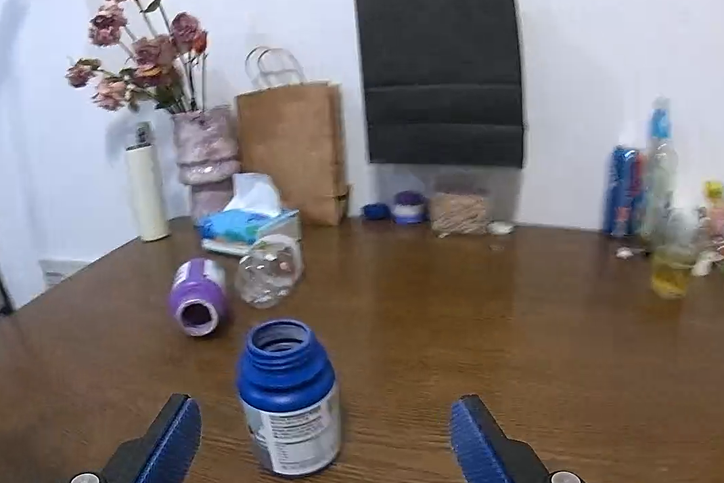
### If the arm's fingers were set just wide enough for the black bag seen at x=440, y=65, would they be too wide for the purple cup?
Yes.

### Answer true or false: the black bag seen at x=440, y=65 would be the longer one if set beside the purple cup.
True.

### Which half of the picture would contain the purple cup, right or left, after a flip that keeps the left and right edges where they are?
Left.

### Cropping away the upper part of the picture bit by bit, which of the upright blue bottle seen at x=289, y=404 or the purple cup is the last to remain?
The upright blue bottle.

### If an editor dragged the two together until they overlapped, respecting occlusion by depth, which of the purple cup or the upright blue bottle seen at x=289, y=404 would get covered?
The purple cup.

